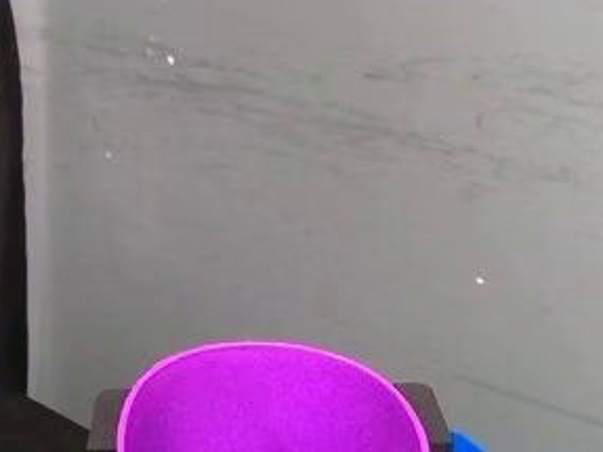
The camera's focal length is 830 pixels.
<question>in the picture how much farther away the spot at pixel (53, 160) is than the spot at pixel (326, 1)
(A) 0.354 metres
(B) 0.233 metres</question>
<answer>B</answer>
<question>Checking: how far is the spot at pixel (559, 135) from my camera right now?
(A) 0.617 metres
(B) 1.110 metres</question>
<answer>A</answer>
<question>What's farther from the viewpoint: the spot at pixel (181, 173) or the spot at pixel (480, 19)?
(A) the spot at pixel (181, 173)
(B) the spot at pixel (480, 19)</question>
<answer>A</answer>
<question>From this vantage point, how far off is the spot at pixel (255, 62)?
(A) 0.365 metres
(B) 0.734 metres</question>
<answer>B</answer>
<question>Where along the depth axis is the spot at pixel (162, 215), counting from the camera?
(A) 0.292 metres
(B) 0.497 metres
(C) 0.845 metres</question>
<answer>C</answer>
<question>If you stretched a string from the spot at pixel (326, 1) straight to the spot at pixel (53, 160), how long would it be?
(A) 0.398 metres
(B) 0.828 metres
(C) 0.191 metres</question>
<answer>A</answer>
